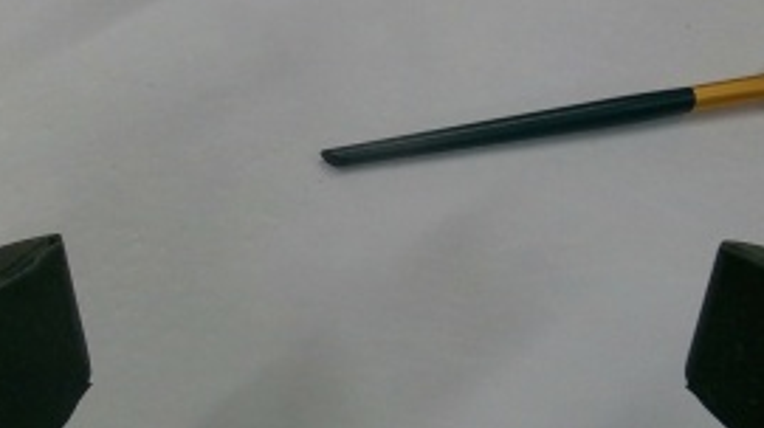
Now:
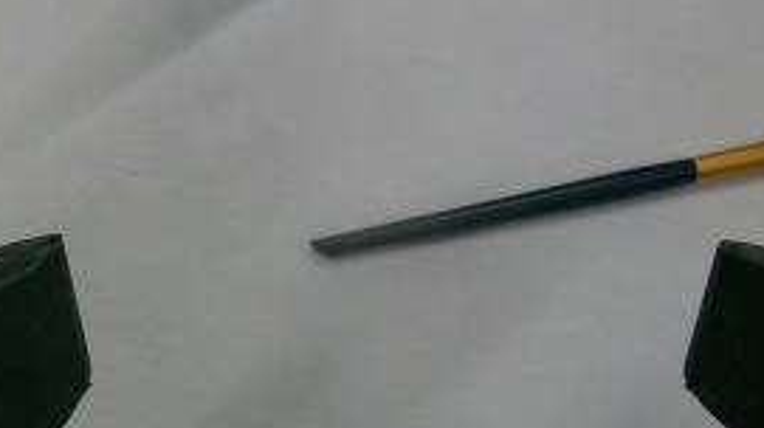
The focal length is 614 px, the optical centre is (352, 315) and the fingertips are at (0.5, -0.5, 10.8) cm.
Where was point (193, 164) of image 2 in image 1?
[205, 78]
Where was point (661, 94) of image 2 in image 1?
[661, 29]
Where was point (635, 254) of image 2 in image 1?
[634, 177]
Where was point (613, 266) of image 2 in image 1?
[612, 186]
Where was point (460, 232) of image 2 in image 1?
[466, 148]
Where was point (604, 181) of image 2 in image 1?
[606, 105]
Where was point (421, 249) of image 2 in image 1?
[428, 163]
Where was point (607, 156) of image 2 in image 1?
[609, 84]
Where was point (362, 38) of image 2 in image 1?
out of view
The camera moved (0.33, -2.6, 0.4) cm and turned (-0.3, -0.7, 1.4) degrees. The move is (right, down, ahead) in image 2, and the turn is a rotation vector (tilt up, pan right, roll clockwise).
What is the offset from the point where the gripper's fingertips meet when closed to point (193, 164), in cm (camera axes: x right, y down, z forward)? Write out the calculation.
Same point in image 1: (205, 78)
Lens distortion: small
With the camera's turn undone = (205, 78) rotated by (0.3, 0.7, -1.4) degrees = (207, 79)
Disparity in y = 79 − 164 = -85 px
Pixels from centre = 79 − 315 = -236 px
Depth = (focal length × move down − pixels from centre × move ahead) ÷ disparity = (614 × (-2.6) − (-236) × 0.4) ÷ (-85) = (-1596.4 − (-94.4)) ÷ (-85) = -1502 ÷ (-85) = 17.7 cm
Right of the camera = (x − centre x) × depth ÷ focal length = (193 − 352) × 17.7 ÷ 614 = -4.6 cm
Down from the camera = (y − centre y) × depth ÷ focal length = (164 − 315) × 17.7 ÷ 614 = -4.4 cm
Offset = (right, down, depth) − fingertips = (-4.6, -4.4, 17.7) − (0.5, -0.5, 10.8) = (-5.1, -3.9, 6.9) cm
Between the fingers? no
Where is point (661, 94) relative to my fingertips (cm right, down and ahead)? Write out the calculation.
Same point in image 1: (661, 29)
Lens distortion: small
With the camera's turn undone = (661, 29) rotated by (0.3, 0.7, -1.4) degrees = (664, 16)
Disparity in y = 16 − 94 = -78 px
Pixels from centre = 16 − 315 = -299 px
Depth = (focal length × move down − pixels from centre × move ahead) ÷ disparity = (614 × (-2.6) − (-299) × 0.4) ÷ (-78) = (-1596.4 − (-119.6)) ÷ (-78) = -1476.8 ÷ (-78) = 18.9 cm
Right of the camera = (x − centre x) × depth ÷ focal length = (661 − 352) × 18.9 ÷ 614 = 9.5 cm
Down from the camera = (y − centre y) × depth ÷ focal length = (94 − 315) × 18.9 ÷ 614 = -6.8 cm
Offset = (right, down, depth) − fingertips = (9.5, -6.8, 18.9) − (0.5, -0.5, 10.8) = (9.0, -6.3, 8.1) cm
Between the fingers? no
